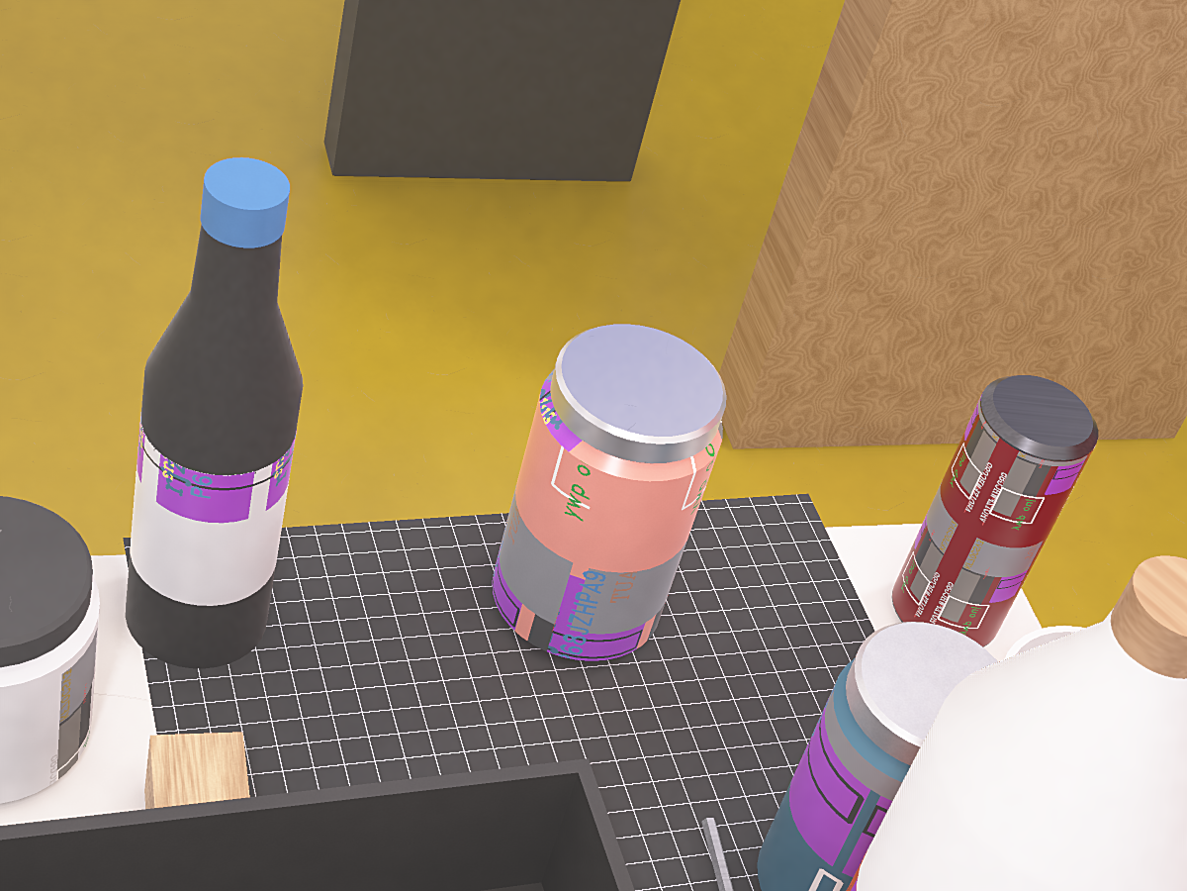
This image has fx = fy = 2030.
**distance from camera to the can at (995, 506)? Report lengths in cm. Return JSON.**
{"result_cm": 88}

**Find the distance between the spot at pixel (1150, 787) and the camera. Report lengths in cm. Return JSON.**
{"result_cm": 56}

**From the camera, how far is the bottle at (217, 436)? Report lengths in cm. Return JSON.**
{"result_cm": 76}

**Can you tell how far the jar at (608, 491) is from the camera? Report lengths in cm. Return JSON.**
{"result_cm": 82}

**Could you tell me how far apart the jar at (608, 491) and the can at (995, 506) really are? Report lengths in cm. Return JSON.**
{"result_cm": 18}

